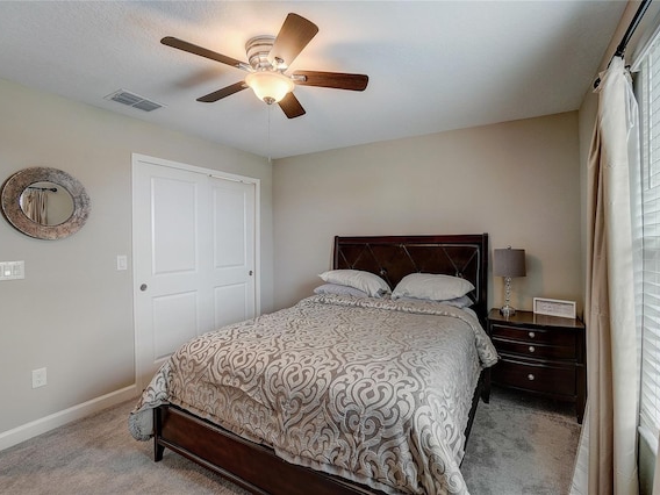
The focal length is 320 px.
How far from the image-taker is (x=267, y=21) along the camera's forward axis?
1.69 metres

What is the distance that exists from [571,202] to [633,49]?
1581 mm

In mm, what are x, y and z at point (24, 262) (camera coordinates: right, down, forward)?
(-2202, 105, 2379)

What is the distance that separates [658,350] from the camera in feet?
4.13

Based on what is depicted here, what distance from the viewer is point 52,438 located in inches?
92.3

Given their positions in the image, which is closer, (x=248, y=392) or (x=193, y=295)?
(x=248, y=392)

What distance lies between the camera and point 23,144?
2372 millimetres

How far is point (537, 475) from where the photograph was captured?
1.84 meters

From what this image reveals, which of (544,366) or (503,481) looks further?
(544,366)

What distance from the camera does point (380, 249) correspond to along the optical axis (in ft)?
11.9

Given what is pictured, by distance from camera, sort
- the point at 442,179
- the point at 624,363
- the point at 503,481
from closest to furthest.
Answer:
the point at 624,363 → the point at 503,481 → the point at 442,179

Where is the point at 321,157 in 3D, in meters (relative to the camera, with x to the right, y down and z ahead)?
(-0.11, -1.15, 4.13)

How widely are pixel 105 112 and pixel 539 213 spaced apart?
395cm

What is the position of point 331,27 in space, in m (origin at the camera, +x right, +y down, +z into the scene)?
(0.01, -1.19, 1.74)

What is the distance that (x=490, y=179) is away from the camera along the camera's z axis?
312cm

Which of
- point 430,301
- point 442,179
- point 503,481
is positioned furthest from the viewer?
point 442,179

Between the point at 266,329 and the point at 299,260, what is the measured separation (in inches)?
86.1

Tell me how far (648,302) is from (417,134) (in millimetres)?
2572

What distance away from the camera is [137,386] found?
9.93 ft

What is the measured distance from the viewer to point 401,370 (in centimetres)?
148

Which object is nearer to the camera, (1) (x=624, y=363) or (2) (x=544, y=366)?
(1) (x=624, y=363)

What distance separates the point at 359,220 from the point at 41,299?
2974 mm

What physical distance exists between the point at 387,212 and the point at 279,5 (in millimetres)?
2420
